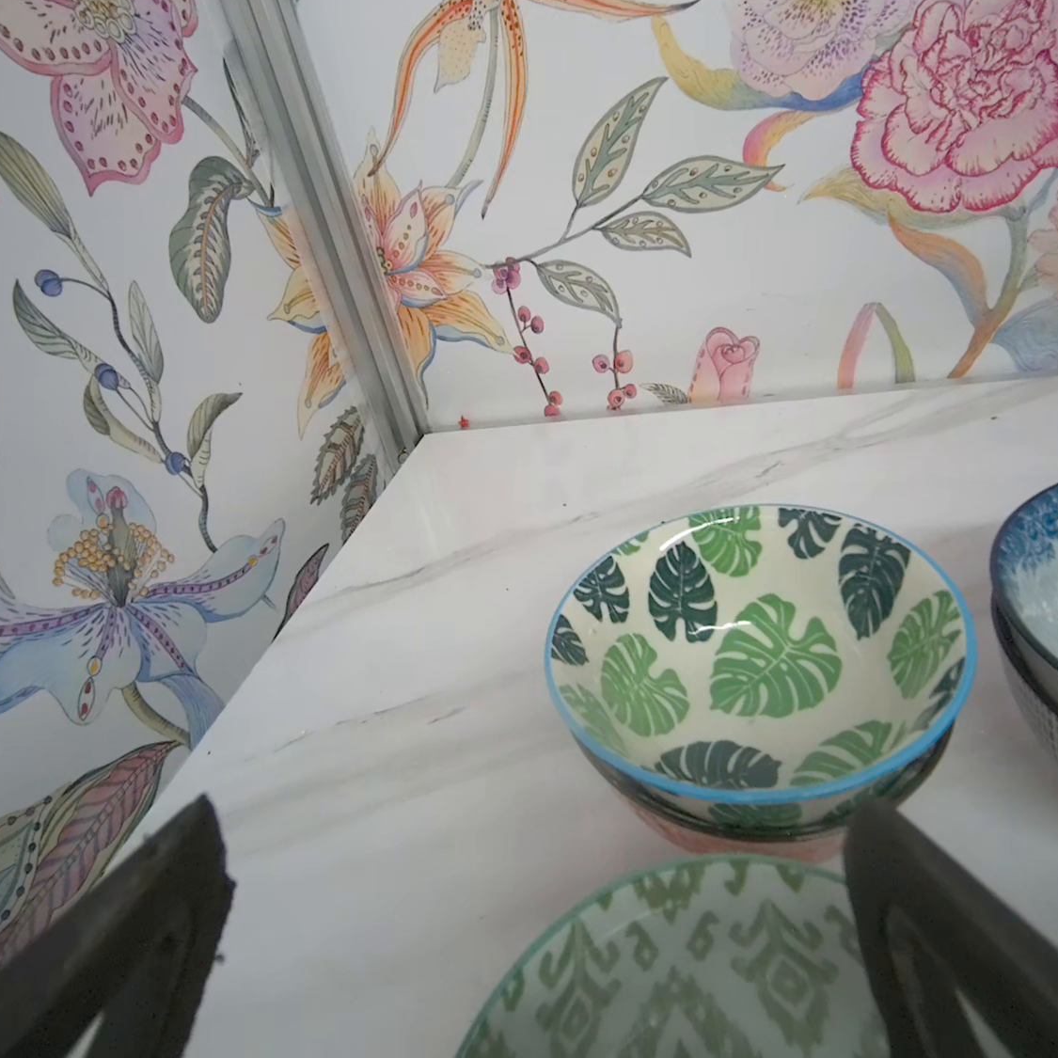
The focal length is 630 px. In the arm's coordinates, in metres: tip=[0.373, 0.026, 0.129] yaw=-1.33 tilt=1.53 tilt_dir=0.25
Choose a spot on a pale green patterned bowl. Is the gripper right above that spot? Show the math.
Pale green patterned bowl: pixel (679, 966)
Where the gripper would land: (590, 997)
Offset right in the picture ~ 0.017 m
Offset up in the picture ~ 0.005 m
Picture right, in the arm's axes = (cos(yaw), sin(yaw)) = (cos(-1.33), sin(-1.33)) = (0.238, -0.971)
Picture up, in the arm's axes = (-sin(yaw), cos(yaw)) = (0.971, 0.238)
Move = offset right * picture right + offset up * picture up = 0.017 * (0.238, -0.971) + 0.005 * (0.971, 0.238) = (0.009, -0.015) m
Target = tip + move = (0.373, 0.026) + (0.009, -0.015) = (0.382, 0.011) m
Length of the move = sqrt(0.009**2 + (-0.015)**2) = 0.017 m
Lined up (within 0.02 m)? 0.017 < 0.02, so yes
